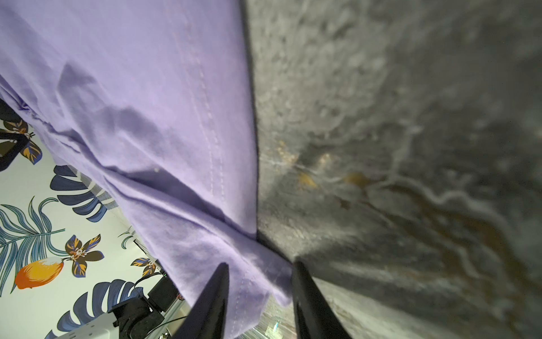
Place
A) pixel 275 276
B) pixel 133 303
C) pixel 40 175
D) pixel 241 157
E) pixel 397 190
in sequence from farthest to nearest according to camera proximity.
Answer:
pixel 40 175
pixel 133 303
pixel 275 276
pixel 241 157
pixel 397 190

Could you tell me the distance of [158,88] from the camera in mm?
63

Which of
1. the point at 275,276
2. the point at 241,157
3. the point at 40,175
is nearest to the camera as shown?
the point at 241,157

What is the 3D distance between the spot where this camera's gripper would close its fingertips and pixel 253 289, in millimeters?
32

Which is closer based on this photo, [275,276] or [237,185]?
[237,185]

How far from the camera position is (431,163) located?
0.040 metres

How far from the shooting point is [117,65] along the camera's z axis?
6.8 centimetres

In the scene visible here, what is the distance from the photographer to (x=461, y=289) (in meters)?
0.052

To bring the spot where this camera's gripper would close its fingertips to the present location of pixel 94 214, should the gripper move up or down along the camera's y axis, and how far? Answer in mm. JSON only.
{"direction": "down", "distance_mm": 97}

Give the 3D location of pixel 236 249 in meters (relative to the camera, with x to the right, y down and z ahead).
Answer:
(-0.013, 0.040, 0.097)

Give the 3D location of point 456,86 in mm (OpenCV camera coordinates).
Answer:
(33, -12, 32)

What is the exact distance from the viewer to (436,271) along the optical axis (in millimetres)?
53

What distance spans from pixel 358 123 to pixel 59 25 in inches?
4.65

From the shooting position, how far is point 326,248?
7.5 centimetres

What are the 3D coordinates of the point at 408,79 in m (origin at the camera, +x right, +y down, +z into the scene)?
(0.027, -0.015, 0.035)

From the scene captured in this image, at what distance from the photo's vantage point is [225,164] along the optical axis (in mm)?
74

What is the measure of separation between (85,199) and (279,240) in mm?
769

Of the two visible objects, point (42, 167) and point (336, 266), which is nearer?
point (336, 266)

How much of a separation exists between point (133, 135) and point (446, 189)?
107 millimetres

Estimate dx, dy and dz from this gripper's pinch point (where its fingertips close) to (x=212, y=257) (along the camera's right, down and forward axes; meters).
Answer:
(-0.034, 0.005, 0.029)

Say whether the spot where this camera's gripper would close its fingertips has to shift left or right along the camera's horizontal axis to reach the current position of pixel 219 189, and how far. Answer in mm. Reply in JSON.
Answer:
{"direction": "left", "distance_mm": 20}

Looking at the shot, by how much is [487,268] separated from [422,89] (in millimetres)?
44

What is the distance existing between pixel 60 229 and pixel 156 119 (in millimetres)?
764

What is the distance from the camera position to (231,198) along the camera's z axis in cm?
8.5

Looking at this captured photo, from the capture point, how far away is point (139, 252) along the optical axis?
698mm

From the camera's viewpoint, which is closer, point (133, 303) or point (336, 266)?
point (336, 266)

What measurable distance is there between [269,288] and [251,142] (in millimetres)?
83
